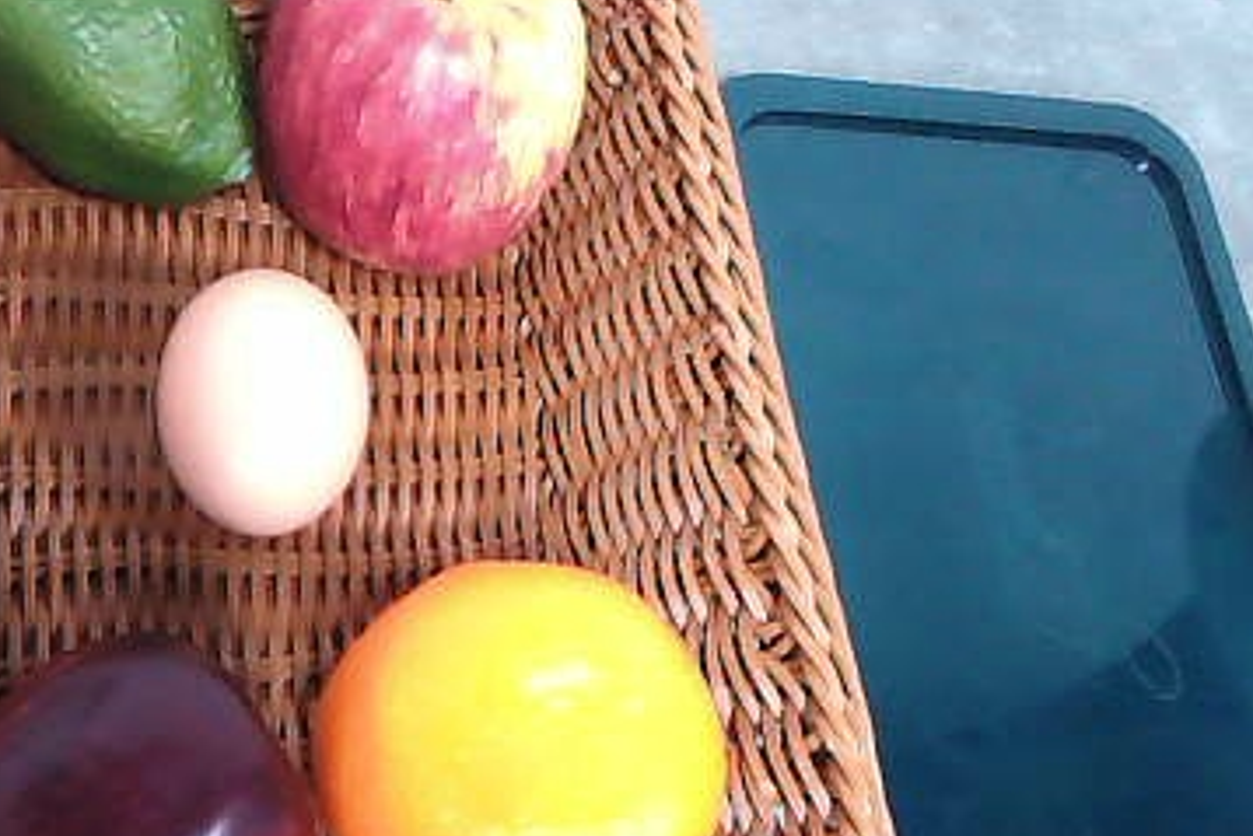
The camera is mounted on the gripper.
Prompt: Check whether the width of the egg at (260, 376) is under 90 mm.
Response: Yes.

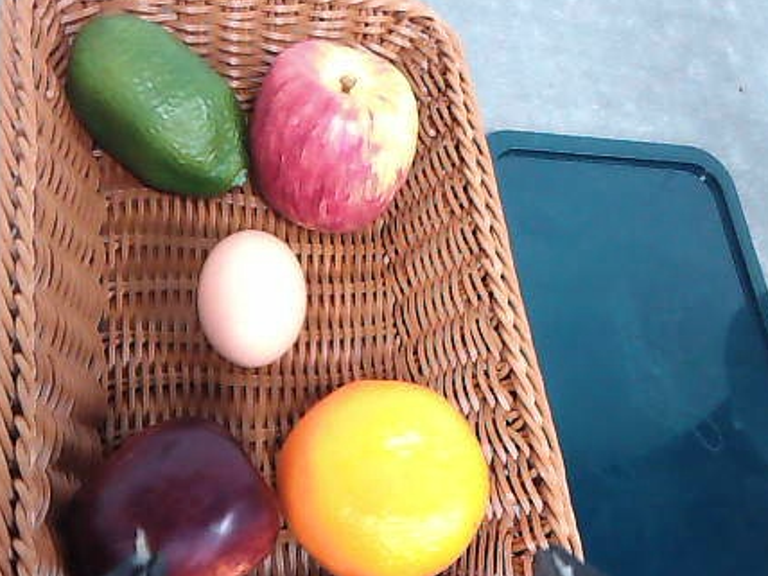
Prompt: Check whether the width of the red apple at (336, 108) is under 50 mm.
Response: No.

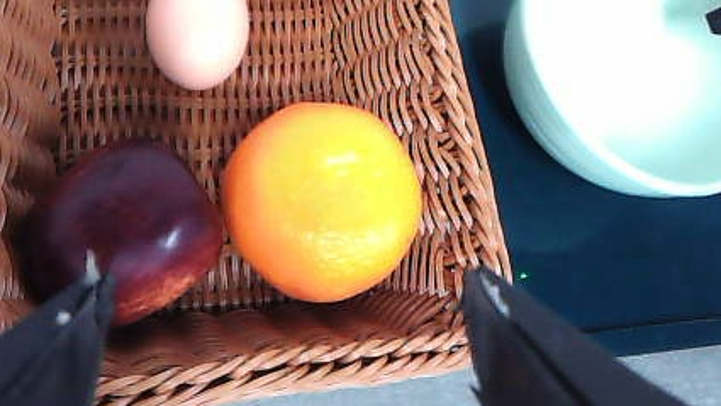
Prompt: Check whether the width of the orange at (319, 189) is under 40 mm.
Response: No.

